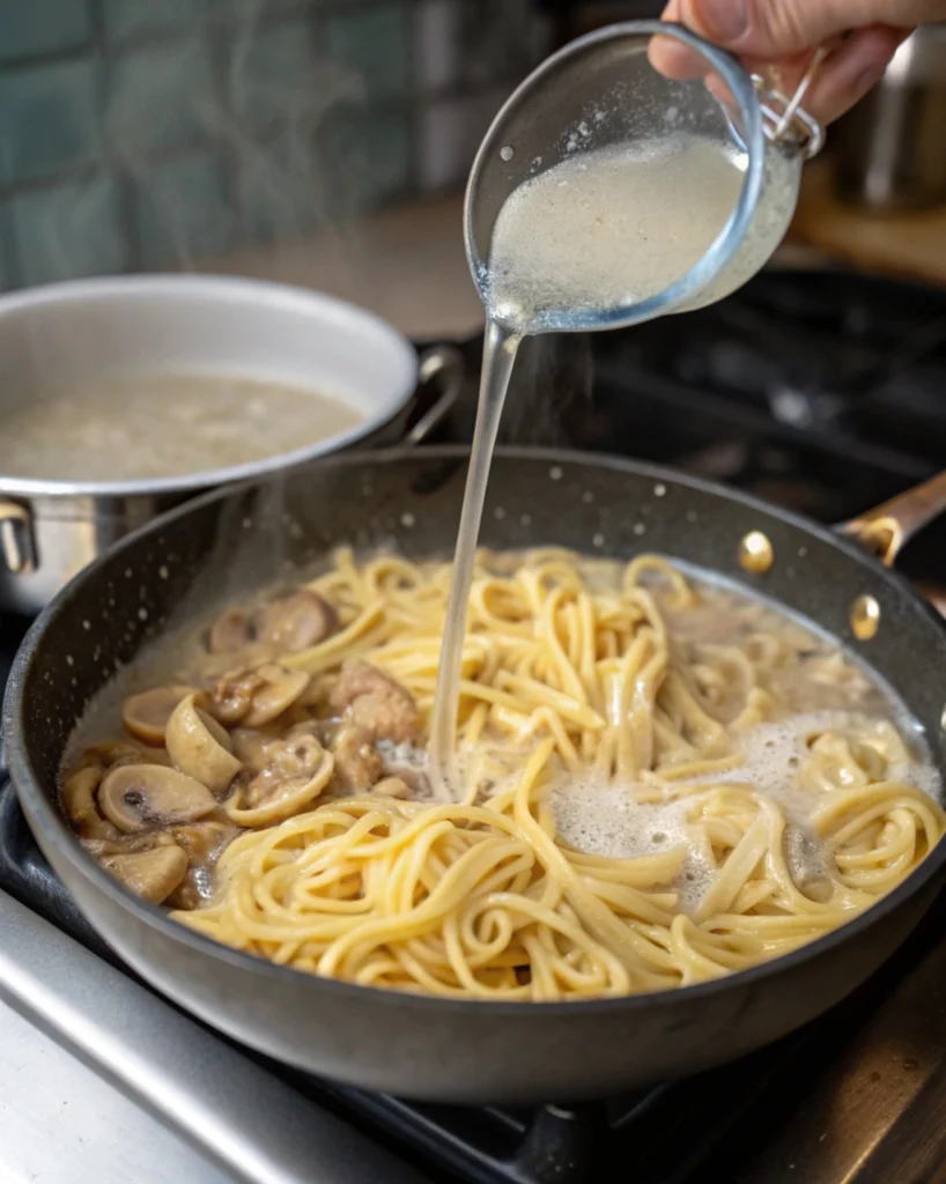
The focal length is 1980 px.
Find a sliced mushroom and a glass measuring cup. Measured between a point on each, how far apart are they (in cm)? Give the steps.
Sliced mushroom: at (152, 797), depth ≈ 59.5 cm
Glass measuring cup: at (635, 120), depth ≈ 58.9 cm
Difference across the image ≈ 24.9 cm
Depth difference = 59.5 - 58.9 = 0.6 cm
Distance = sqrt(difference across the image^2 + depth difference^2) = sqrt(24.9^2 + 0.6^2) = 24.9 cm
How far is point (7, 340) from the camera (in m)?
0.781
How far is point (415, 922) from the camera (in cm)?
53.2
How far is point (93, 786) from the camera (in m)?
0.598
